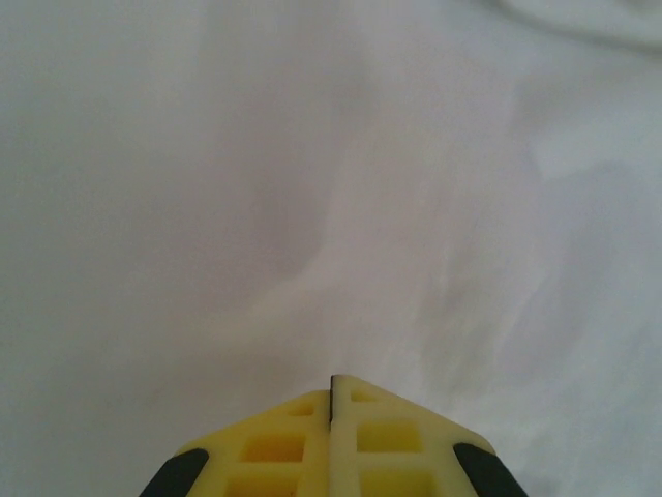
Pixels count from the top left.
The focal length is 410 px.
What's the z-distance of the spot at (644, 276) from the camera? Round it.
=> 15 centimeters.
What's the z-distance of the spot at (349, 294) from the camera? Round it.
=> 11 centimeters.
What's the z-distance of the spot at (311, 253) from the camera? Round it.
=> 11 centimeters.
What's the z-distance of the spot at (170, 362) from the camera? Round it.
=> 10 centimeters.
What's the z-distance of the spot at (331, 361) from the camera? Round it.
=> 11 centimeters.
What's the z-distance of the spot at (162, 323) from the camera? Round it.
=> 10 centimeters.
